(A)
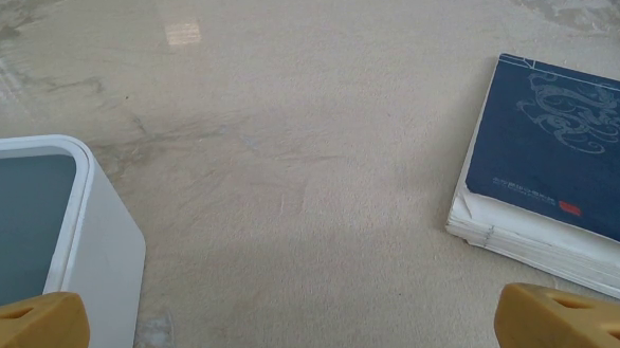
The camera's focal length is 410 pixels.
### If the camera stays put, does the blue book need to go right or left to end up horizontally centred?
left

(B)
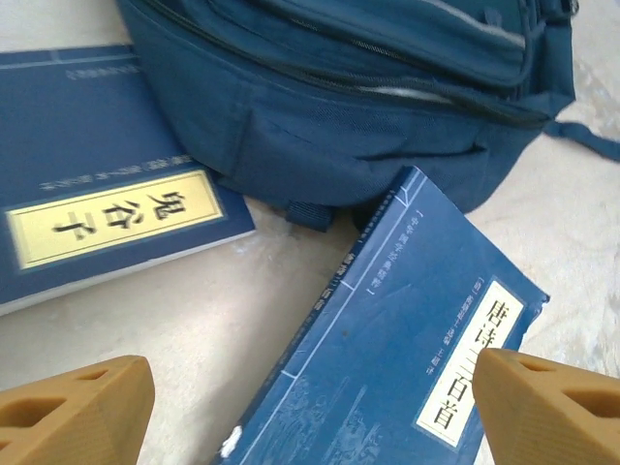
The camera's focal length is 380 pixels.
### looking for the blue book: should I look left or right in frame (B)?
left

